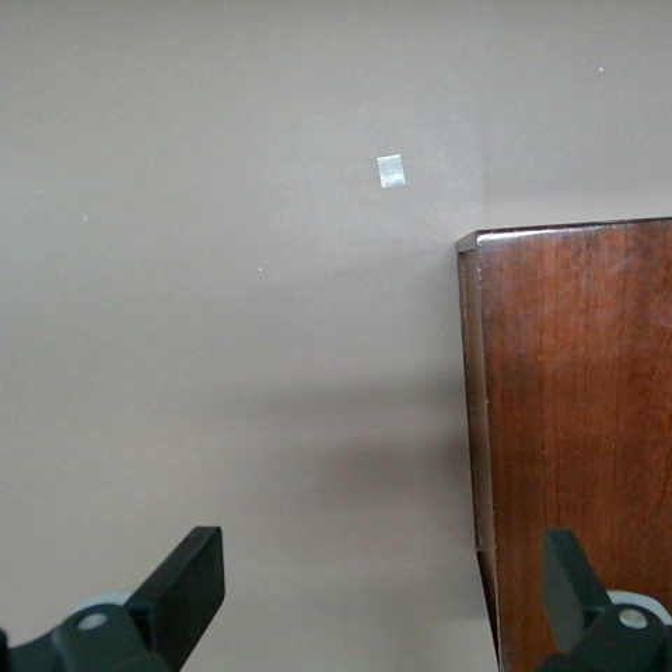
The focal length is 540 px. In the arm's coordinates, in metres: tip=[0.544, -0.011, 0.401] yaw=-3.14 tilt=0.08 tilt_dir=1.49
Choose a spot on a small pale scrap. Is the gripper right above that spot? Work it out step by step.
Small pale scrap: at (391, 168)
Spot straight below the gripper: (411, 335)
Error right in the image ≈ -0.018 m
Error up in the image ≈ 0.170 m
Image right, in the arm's axes = (cos(yaw), sin(yaw)) = (cos(-3.14), sin(-3.14)) = (-1.000, -0.002)
Image up, in the arm's axes = (-sin(yaw), cos(yaw)) = (0.002, -1.000)
Move = error right × image right + error up × image up = -0.018 × (-1.000, -0.002) + 0.170 × (0.002, -1.000) = (0.018, -0.170) m
Goal = tip + move = (0.544, -0.011) + (0.018, -0.170) = (0.562, -0.181) m
Length of the move = √(0.018² + (-0.170)²) = 0.171 m
Lined up (within 0.02 m)? 0.171 ≥ 0.02, so no
